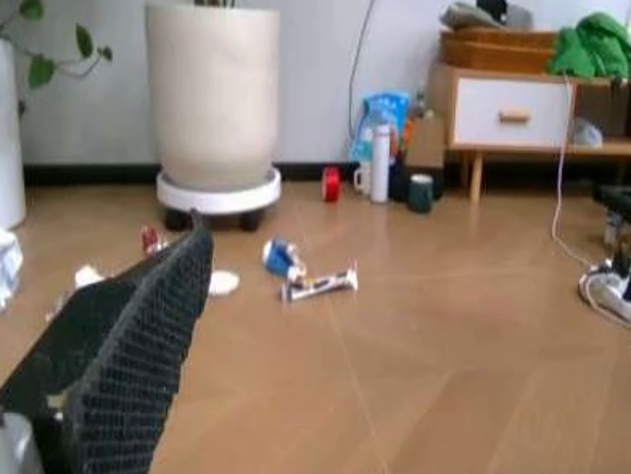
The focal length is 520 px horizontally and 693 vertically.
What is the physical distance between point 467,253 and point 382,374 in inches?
24.30

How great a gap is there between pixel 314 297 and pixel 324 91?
3.140ft

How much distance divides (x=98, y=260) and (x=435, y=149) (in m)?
1.121

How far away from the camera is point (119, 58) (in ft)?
6.388

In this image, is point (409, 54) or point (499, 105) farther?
point (409, 54)

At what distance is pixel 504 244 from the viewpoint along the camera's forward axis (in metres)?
1.574

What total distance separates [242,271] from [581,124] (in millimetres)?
1424

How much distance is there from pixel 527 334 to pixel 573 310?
0.602 feet

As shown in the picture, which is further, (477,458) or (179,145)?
(179,145)

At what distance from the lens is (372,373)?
100.3cm

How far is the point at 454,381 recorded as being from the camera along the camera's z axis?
979mm

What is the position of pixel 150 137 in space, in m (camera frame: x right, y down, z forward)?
(-0.600, -0.275, 2.012)

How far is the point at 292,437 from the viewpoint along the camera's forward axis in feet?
2.809

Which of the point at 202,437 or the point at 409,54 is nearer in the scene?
the point at 202,437

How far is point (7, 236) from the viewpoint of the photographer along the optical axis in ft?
4.125

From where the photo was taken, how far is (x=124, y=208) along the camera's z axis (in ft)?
5.884

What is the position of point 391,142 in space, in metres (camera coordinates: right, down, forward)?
(0.287, -0.260, 1.897)

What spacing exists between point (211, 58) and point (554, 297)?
1.038m

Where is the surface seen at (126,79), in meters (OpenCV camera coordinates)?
(-0.671, -0.425, 1.965)

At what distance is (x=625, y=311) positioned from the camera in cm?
116.2

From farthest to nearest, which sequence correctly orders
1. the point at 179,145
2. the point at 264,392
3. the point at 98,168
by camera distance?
the point at 98,168
the point at 179,145
the point at 264,392

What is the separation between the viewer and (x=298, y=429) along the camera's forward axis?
87.6 cm

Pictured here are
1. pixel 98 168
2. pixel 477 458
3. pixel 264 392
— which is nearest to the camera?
pixel 477 458
